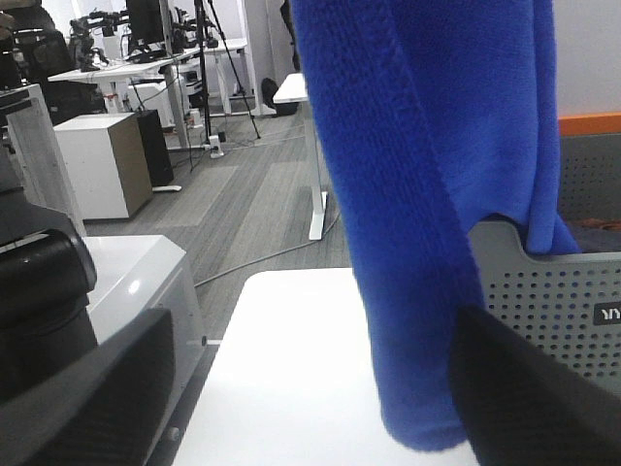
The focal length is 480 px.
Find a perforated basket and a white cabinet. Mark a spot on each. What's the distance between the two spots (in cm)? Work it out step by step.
Perforated basket: at (547, 291), depth ≈ 35.8 cm
White cabinet: at (101, 165), depth ≈ 225.8 cm
Difference across the image ≈ 117.6 cm
Depth difference = 225.8 - 35.8 = 190.0 cm
Straight-line distance = sqrt(difference across the image^2 + depth difference^2) = sqrt(117.6^2 + 190.0^2) = 223.4 cm
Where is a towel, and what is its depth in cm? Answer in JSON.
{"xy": [418, 214], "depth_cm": 11.9}
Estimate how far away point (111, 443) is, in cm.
8.6
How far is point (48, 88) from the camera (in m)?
2.988
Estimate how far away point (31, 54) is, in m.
3.046
